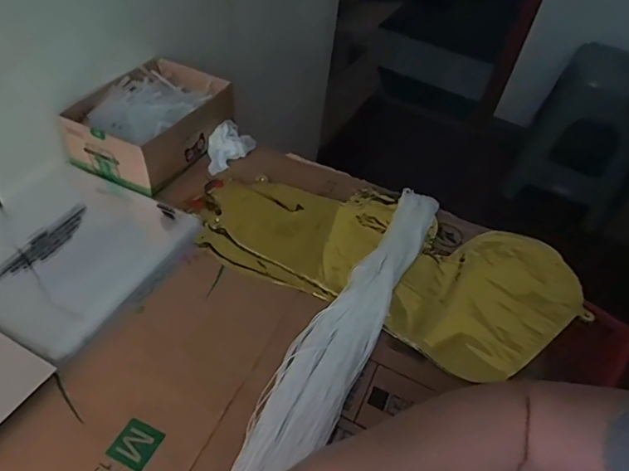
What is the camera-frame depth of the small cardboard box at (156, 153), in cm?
64.0
